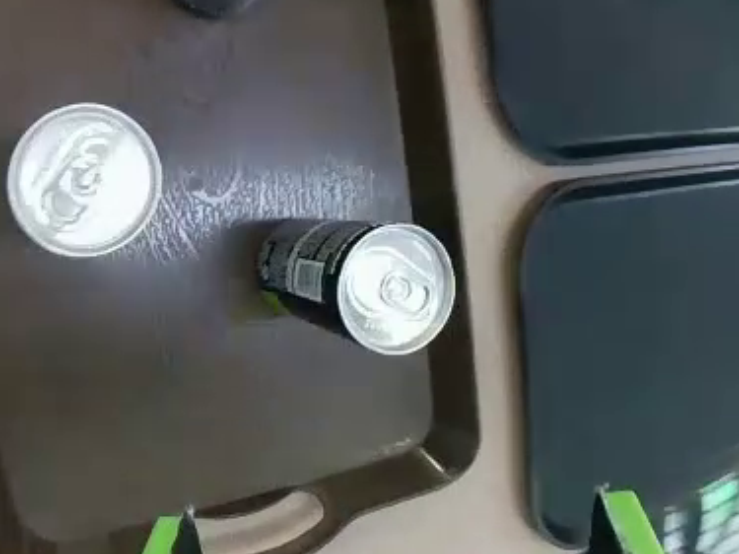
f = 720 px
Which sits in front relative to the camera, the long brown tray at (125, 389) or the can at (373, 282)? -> The can.
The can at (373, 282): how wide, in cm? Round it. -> Roughly 5 cm.
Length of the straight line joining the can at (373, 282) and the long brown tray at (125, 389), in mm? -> Roughly 160 mm.
